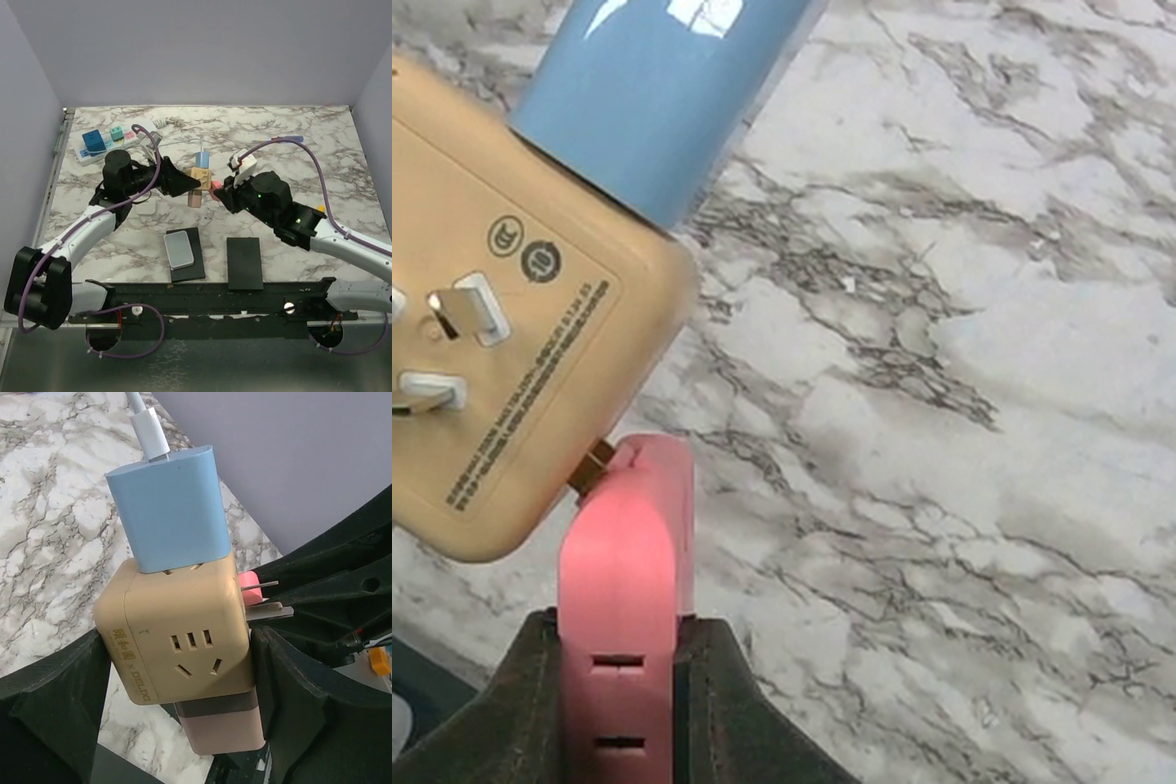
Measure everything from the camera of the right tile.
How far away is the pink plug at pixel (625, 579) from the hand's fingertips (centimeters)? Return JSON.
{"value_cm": 2.6}
